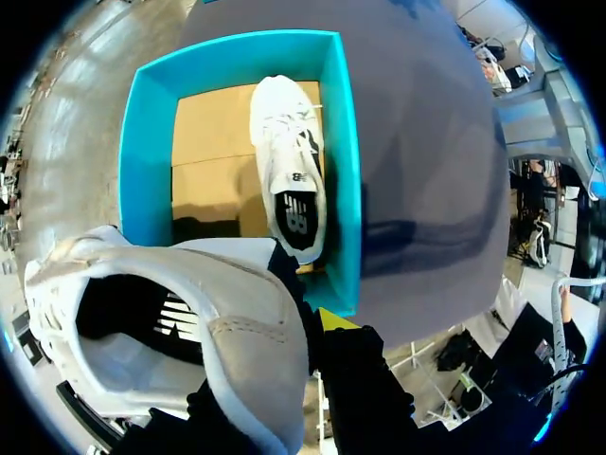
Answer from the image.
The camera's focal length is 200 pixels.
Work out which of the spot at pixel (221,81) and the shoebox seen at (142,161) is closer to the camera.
the shoebox seen at (142,161)
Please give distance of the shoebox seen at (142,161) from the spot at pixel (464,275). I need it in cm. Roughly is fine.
73 centimeters
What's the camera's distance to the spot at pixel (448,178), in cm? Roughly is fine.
35 centimeters
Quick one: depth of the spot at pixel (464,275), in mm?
395 millimeters
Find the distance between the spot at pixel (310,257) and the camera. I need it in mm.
225 millimeters
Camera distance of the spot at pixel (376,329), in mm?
394 millimeters
